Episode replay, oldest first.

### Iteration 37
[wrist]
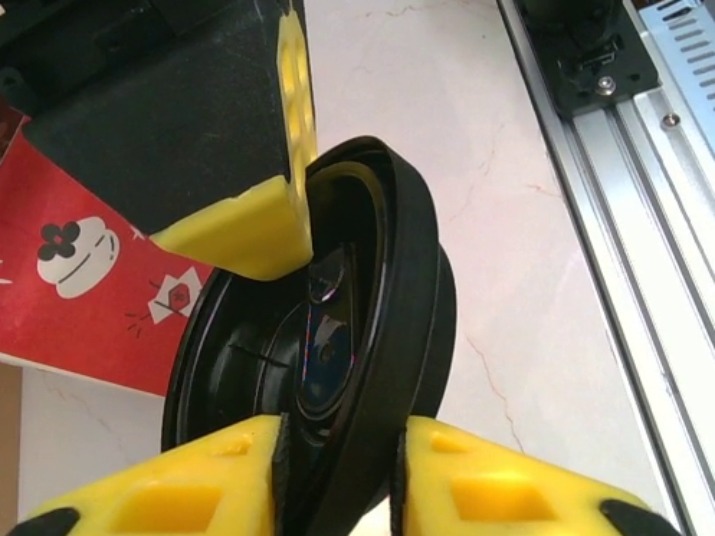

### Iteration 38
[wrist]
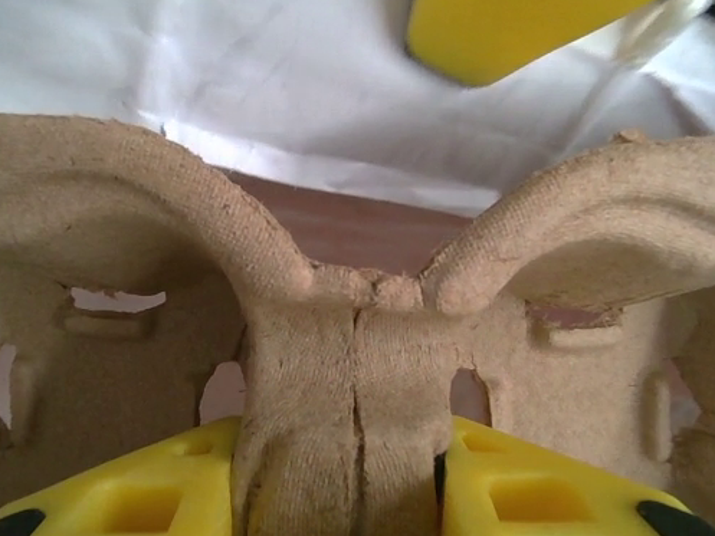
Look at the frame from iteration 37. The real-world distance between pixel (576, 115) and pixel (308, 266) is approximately 33.3 centimetres.
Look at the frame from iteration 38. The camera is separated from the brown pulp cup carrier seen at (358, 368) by 7.6 centimetres.

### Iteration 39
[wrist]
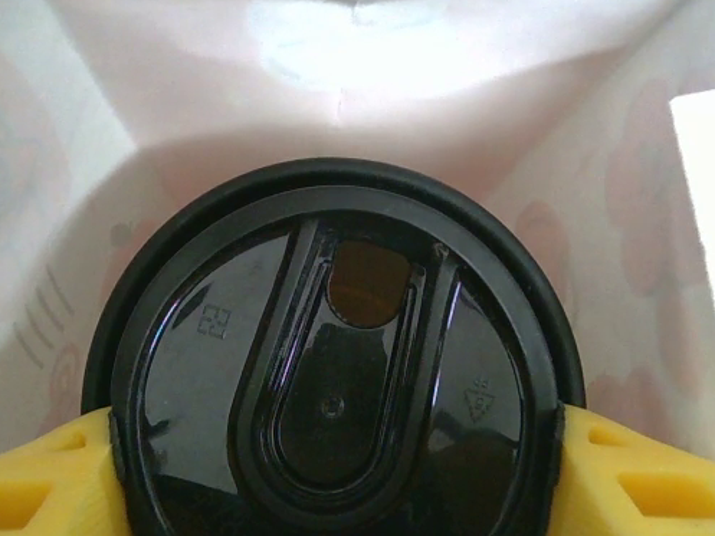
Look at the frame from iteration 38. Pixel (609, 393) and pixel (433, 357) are 6.0 centimetres apart.
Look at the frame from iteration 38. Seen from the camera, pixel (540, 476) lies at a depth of 7.3 centimetres.
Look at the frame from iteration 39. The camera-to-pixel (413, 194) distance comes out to 9.9 centimetres.
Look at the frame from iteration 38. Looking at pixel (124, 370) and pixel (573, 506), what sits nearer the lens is pixel (573, 506).
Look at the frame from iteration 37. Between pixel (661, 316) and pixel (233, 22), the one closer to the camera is pixel (233, 22).
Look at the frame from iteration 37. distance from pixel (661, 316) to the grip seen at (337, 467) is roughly 32.6 centimetres
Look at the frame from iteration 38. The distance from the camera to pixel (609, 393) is 11.9 centimetres.
